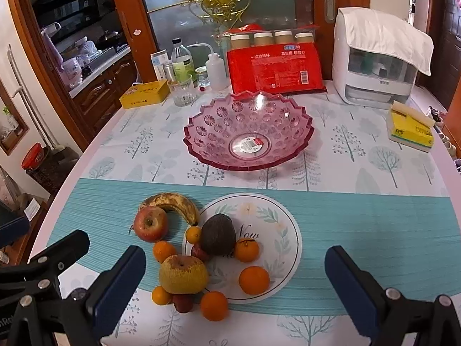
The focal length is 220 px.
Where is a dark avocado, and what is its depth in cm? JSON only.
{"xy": [218, 238], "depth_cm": 31.6}
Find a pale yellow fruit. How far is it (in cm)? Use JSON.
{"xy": [182, 274], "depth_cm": 27.4}
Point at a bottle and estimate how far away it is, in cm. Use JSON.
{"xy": [216, 66], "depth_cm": 64.1}
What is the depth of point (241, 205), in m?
0.409
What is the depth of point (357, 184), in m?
0.402
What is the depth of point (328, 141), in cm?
48.5
